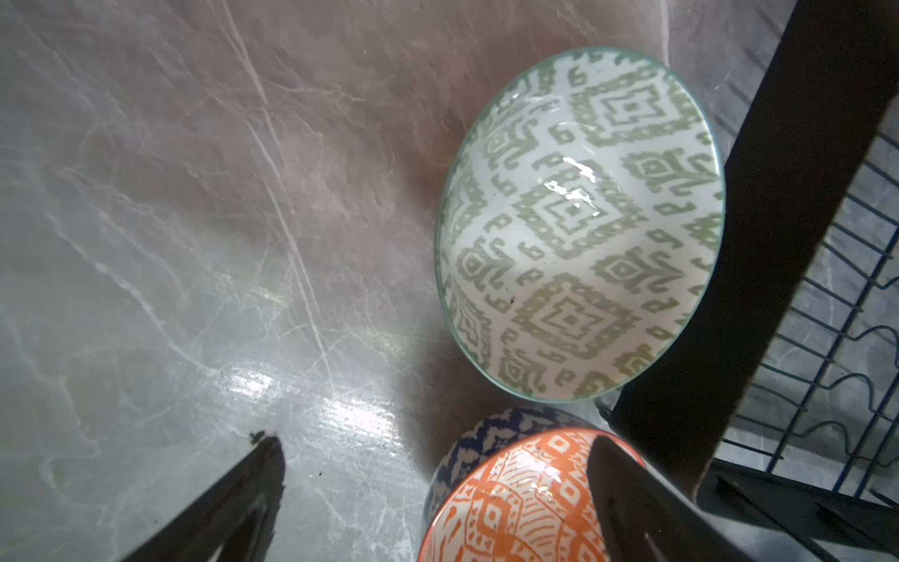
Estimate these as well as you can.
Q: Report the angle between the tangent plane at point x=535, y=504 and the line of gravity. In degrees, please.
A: 57
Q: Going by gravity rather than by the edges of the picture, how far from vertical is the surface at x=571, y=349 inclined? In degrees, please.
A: 15
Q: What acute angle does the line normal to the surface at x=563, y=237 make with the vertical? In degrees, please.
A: 14
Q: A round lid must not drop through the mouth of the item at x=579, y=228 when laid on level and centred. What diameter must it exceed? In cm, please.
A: 11.0
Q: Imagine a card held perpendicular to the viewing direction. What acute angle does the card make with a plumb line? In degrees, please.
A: 69
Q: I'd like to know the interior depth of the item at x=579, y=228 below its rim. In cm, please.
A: 4.8
